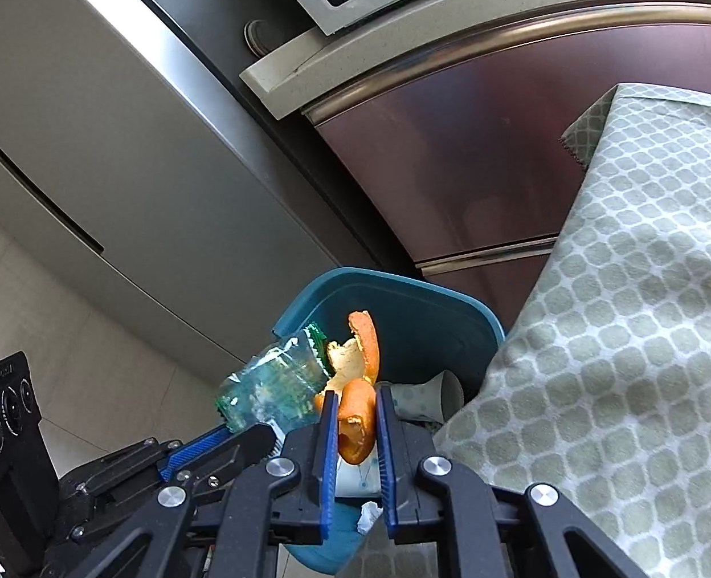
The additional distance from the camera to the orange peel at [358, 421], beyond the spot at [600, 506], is 4.1 cm.
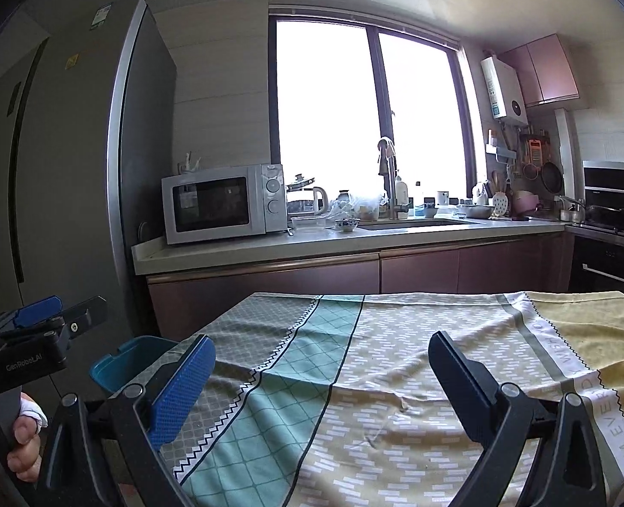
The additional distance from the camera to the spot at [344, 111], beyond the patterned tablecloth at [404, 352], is 106.8 cm.
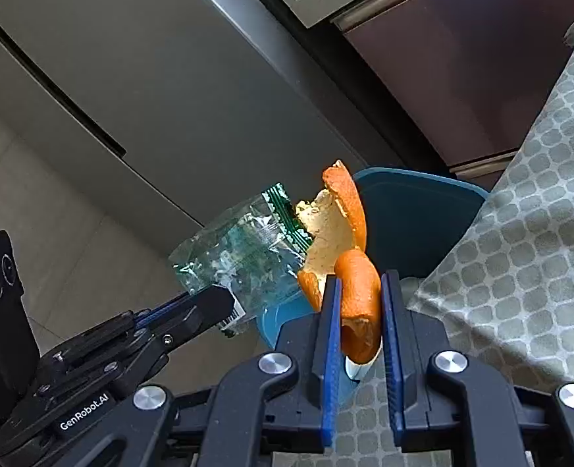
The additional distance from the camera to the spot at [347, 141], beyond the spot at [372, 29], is 8.0 cm.
